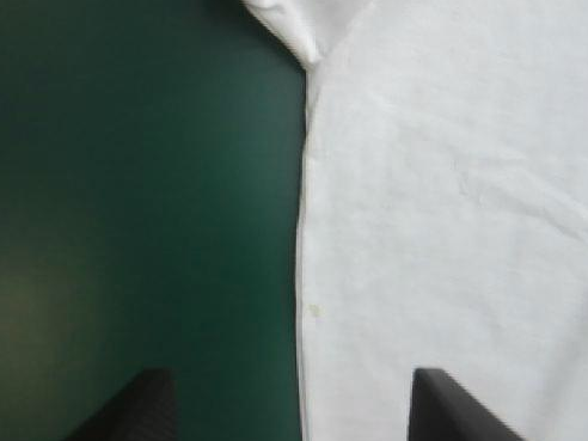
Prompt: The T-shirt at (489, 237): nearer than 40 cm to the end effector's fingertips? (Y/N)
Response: Y.

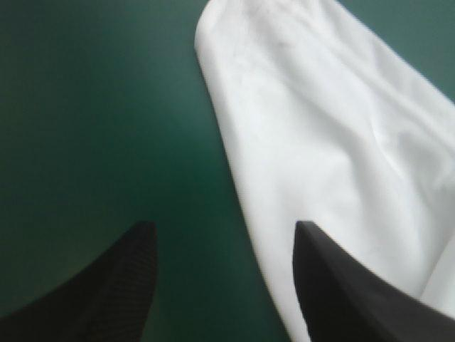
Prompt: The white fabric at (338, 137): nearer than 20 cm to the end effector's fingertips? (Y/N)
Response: Y.

